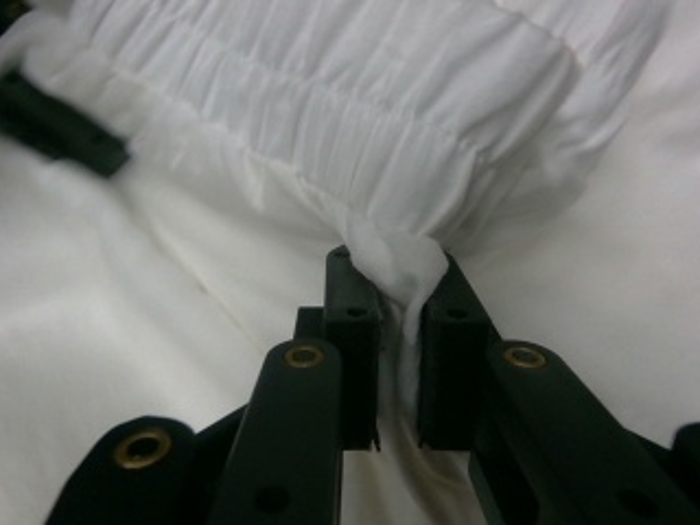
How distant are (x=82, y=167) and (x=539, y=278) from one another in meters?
0.145

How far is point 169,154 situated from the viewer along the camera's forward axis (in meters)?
0.141

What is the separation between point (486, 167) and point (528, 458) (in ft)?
0.198

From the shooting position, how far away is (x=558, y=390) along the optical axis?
6.3cm

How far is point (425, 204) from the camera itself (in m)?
0.095

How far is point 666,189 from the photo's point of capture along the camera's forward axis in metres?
0.167

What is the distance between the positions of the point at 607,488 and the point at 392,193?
6.3 centimetres

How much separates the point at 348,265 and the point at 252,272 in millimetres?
42

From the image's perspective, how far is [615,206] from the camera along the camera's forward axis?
0.160 metres

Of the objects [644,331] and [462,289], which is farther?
[644,331]

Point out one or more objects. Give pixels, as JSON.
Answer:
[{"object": "pleated band", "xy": [335, 99]}]

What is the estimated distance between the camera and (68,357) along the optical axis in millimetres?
124

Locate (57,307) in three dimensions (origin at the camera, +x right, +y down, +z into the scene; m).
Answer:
(-0.083, 0.013, 0.132)

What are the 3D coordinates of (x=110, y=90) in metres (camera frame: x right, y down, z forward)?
(-0.072, -0.052, 0.141)

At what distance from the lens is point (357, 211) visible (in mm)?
100

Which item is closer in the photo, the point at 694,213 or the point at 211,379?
the point at 211,379

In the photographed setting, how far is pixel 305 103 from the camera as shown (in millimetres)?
113

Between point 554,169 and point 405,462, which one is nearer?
point 405,462
